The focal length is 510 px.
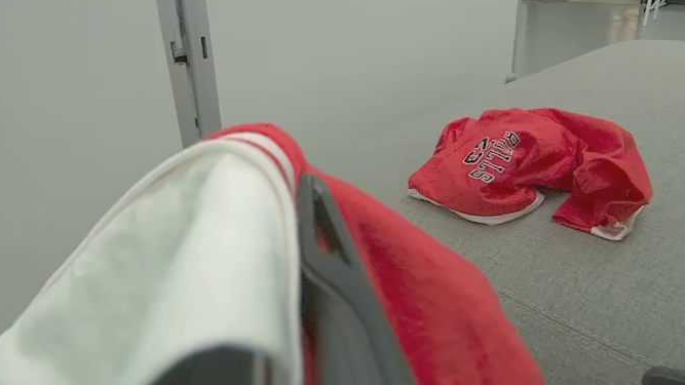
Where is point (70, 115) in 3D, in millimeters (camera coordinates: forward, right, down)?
(665, -387, -110)

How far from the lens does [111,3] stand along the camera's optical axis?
658 mm

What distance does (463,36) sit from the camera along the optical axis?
124.2 centimetres

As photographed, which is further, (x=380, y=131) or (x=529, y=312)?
(x=380, y=131)

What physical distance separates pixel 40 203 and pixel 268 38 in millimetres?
464

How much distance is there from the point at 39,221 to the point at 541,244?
64.8cm

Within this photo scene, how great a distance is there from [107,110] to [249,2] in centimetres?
29.9

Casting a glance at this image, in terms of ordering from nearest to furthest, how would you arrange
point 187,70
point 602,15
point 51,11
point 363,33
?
point 51,11 < point 187,70 < point 363,33 < point 602,15

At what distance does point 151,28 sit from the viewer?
711mm

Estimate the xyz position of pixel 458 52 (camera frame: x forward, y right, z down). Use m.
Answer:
(1.252, 0.277, -0.341)

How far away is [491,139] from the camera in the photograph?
535mm

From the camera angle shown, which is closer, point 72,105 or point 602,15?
point 72,105

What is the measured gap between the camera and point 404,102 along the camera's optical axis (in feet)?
3.843

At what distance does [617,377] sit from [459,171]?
221 mm

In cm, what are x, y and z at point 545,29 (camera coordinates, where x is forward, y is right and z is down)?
(304.8, 116.8, -95.4)

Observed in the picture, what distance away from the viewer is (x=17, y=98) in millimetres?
609

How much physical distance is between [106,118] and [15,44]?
160mm

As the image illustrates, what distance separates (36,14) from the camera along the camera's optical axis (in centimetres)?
59.4

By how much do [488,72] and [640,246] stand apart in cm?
96.5

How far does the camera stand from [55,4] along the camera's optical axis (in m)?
0.607

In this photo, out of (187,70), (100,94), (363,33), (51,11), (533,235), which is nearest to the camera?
(533,235)

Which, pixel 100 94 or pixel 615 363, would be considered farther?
pixel 100 94

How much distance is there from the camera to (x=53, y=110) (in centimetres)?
64.7
